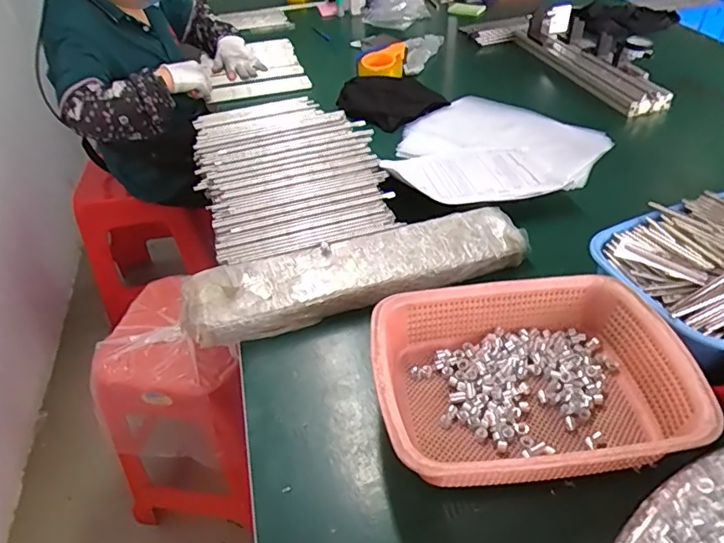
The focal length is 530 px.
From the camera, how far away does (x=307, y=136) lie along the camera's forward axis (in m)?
0.844

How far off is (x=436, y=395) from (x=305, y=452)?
0.150 metres

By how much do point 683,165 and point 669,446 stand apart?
1.114 m

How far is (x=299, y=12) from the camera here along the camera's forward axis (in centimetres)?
158.7

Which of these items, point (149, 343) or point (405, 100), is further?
point (405, 100)

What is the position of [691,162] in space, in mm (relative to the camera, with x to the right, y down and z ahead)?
(813, -270, 1309)

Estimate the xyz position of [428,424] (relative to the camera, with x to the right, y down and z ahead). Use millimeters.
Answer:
(68, 156, 540)

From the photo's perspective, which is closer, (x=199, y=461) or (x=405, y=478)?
(x=405, y=478)

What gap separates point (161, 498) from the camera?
1.121 meters

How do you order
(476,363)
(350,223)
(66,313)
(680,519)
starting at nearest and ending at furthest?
(680,519), (476,363), (350,223), (66,313)

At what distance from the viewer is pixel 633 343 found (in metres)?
0.557

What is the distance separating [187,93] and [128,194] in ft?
1.255

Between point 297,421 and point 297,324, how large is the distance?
0.136 meters

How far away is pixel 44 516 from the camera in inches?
46.67

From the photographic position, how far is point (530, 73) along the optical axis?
1.345m

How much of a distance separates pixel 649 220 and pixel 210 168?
0.612 meters

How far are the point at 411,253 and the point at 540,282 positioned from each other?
17.2 centimetres

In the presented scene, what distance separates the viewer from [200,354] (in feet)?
3.094

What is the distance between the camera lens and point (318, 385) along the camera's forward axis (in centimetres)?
58.6

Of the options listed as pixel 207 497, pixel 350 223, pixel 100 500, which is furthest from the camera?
pixel 100 500

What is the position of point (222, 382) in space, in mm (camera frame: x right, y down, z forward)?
(-239, 190, 900)

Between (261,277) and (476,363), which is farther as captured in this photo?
(261,277)

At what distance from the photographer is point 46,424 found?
52.62 inches
